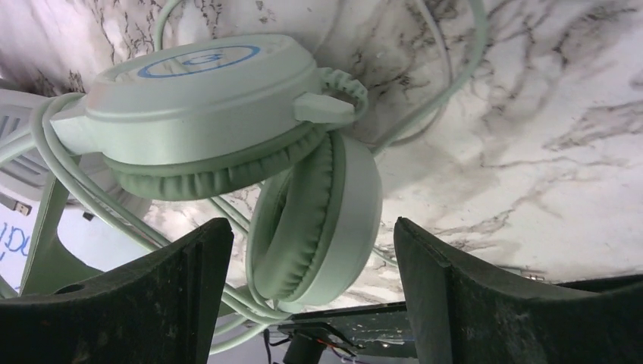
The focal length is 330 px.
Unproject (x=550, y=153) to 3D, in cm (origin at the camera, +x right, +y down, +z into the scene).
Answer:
(11.3, -1.5, 16.2)

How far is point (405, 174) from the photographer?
0.699 feet

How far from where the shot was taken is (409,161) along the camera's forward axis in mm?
203

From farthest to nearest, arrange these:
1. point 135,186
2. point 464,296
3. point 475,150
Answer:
1. point 475,150
2. point 135,186
3. point 464,296

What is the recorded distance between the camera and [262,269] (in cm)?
16.2

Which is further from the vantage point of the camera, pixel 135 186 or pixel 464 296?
pixel 135 186

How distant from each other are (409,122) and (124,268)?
14.8cm

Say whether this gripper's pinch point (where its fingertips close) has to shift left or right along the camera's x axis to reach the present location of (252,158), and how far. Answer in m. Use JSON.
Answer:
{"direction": "left", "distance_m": 0.021}

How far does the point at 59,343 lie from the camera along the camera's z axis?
0.06m

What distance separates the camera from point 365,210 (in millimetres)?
153

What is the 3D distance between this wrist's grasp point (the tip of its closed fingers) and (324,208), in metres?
0.01

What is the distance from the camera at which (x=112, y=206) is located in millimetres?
137

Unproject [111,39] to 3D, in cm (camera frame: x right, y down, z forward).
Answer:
(-14.7, -10.0, 22.5)

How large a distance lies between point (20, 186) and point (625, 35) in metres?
0.38

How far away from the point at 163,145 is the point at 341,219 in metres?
0.08

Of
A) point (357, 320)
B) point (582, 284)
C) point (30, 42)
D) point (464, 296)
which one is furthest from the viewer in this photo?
point (357, 320)

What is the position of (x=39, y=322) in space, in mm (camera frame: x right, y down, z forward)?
(-44, 21, 50)

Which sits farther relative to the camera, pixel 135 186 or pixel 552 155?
pixel 552 155

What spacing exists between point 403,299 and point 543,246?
0.18 m

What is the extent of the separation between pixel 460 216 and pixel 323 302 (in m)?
0.12

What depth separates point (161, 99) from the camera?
113 millimetres

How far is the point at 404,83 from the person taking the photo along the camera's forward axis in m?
0.17

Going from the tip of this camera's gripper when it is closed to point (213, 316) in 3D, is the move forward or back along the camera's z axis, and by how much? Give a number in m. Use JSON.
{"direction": "back", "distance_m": 0.025}

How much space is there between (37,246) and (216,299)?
0.12 metres

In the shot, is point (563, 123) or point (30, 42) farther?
point (30, 42)

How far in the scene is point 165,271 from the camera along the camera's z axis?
0.292ft

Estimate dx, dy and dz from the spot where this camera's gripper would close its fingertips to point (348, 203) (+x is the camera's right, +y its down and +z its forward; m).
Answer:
(0.016, -0.010, -0.002)
